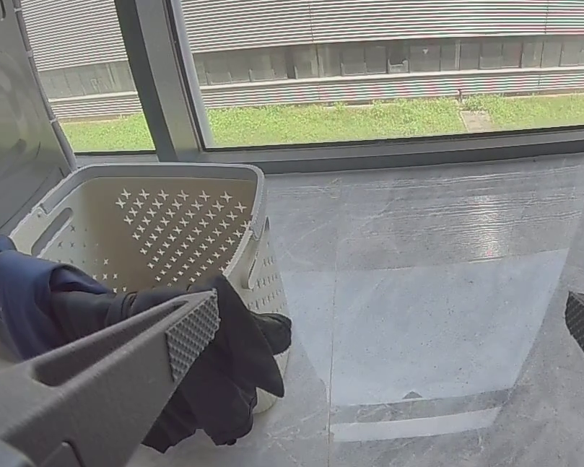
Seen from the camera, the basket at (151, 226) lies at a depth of 72.3 centimetres.
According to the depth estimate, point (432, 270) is 81.1 centimetres from the camera.
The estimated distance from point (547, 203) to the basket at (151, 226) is 94.3 centimetres.
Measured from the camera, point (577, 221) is 79.2 centimetres away.
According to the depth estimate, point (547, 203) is 86.1 centimetres from the camera.
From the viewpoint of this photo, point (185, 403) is 49.5 centimetres away.
